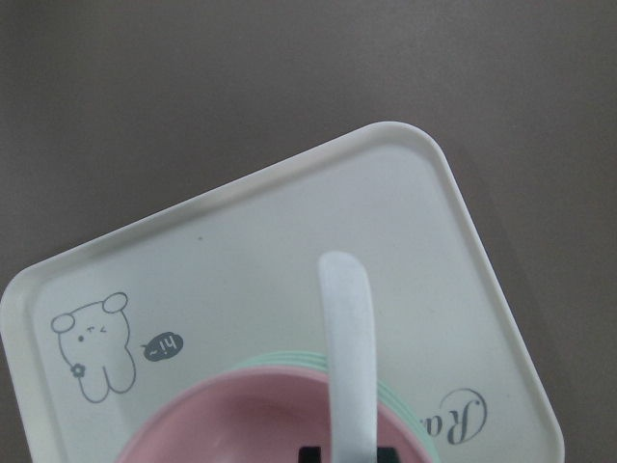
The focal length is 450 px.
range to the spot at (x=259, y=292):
27.6 centimeters
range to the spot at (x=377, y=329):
25.9 centimeters
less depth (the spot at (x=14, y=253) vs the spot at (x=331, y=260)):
The spot at (x=331, y=260)
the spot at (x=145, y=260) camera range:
29.3 centimeters
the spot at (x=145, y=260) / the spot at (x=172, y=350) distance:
6.1 centimeters
